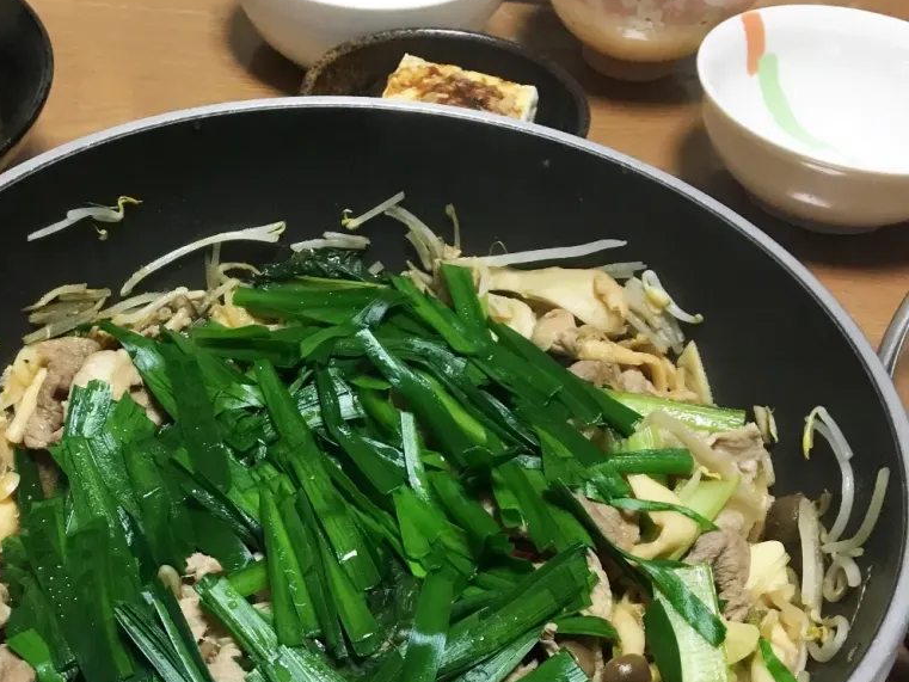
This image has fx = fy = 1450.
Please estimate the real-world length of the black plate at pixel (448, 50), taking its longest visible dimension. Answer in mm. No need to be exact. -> 108 mm
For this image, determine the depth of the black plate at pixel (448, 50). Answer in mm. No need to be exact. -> 605 mm
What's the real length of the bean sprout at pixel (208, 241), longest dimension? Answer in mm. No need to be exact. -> 65 mm
